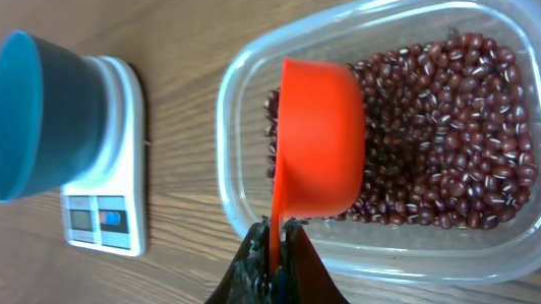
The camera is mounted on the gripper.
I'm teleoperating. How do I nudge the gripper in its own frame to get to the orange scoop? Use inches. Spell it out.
Right by zero inches; up by one inch; forward by one inch
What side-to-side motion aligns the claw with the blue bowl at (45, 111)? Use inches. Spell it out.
Left by eight inches
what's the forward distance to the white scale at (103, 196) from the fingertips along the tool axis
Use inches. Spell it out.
Nine inches
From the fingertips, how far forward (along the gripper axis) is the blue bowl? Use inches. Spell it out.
Seven inches
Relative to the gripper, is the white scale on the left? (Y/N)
Y
